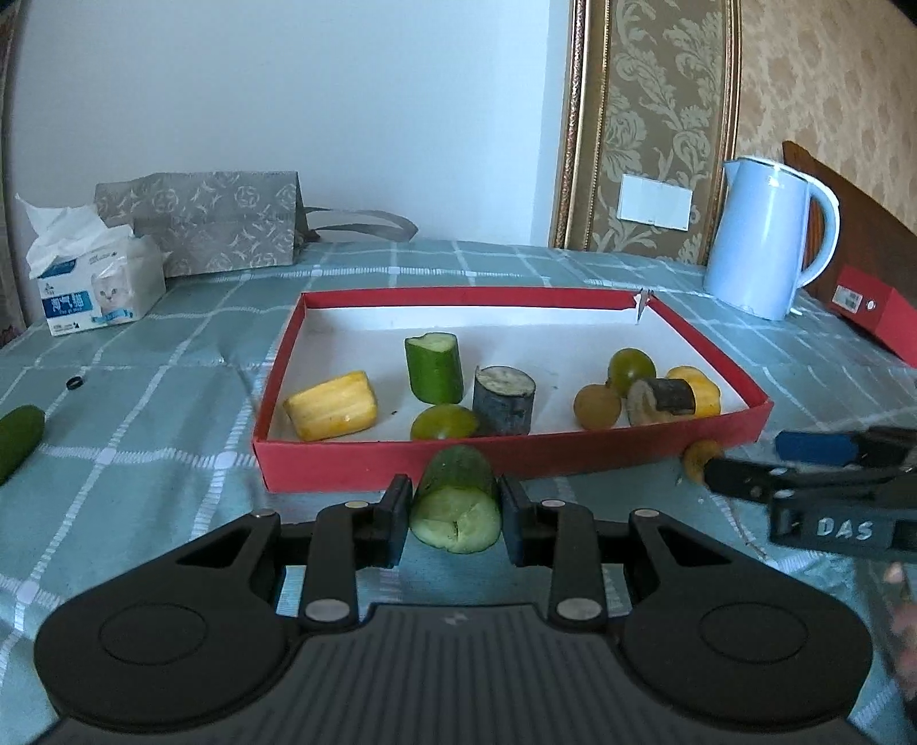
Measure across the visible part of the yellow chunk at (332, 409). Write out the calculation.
Real size ~ 4.8 cm
Opposite edges: (292, 425), (374, 394)
Size in pixels = sqrt((374 - 292)**2 + (425 - 394)**2) = 88 px
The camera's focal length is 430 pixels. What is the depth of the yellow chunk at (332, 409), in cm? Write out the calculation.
Distance from the camera = focal length * real size / size in pixels = 430 * 4.8 / 88 = 23.5 cm
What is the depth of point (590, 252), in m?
0.687
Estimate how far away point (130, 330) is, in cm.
32.9
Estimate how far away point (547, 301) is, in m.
0.370
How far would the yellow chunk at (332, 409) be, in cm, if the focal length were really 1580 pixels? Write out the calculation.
Distance from the camera = focal length * real size / size in pixels = 1580 * 4.8 / 88 = 86.2 cm
